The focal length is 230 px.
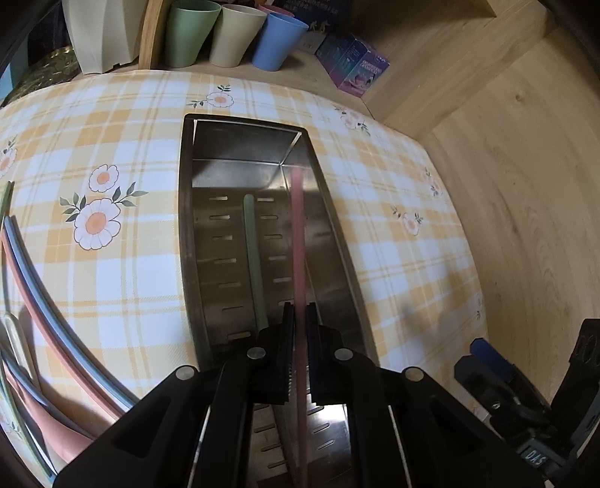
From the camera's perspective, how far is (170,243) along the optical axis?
0.436 ft

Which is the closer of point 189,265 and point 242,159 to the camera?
point 189,265

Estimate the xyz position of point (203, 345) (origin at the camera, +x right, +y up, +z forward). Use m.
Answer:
(-0.040, -0.040, 0.086)

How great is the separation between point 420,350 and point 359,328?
0.433 ft

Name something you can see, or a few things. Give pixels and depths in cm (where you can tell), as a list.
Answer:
- white flower pot (101, 34)
- steel perforated tray (187, 232): 10.0 cm
- green chopstick (252, 259): 15.0 cm
- wooden wall (524, 187)
- long pink chopstick (297, 240): 12.2 cm

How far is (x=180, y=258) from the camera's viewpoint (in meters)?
0.095

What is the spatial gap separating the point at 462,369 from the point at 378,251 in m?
0.140

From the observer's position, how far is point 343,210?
0.215 m

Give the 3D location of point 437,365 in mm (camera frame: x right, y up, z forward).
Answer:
(157, -132, 204)

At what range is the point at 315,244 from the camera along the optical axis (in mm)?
160

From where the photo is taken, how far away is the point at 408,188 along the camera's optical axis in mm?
301

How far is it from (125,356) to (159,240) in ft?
0.251

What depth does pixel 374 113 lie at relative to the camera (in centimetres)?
39.1

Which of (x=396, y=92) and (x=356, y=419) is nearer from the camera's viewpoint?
(x=356, y=419)

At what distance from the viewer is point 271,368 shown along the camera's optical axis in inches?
2.98

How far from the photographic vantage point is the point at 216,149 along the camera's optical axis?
0.520ft

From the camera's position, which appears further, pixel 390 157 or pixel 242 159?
pixel 390 157

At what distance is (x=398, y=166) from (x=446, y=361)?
0.283 meters
